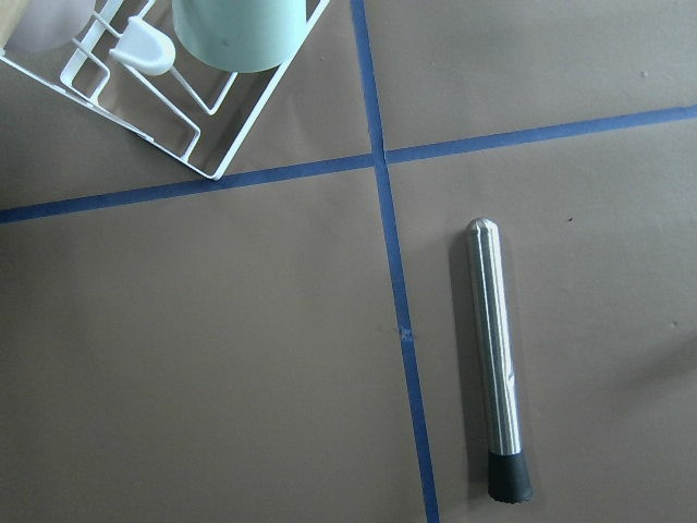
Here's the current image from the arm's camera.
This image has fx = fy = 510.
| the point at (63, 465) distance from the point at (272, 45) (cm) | 34.0 |
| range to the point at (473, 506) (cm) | 38.9 |
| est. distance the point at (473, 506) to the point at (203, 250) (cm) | 28.4 |
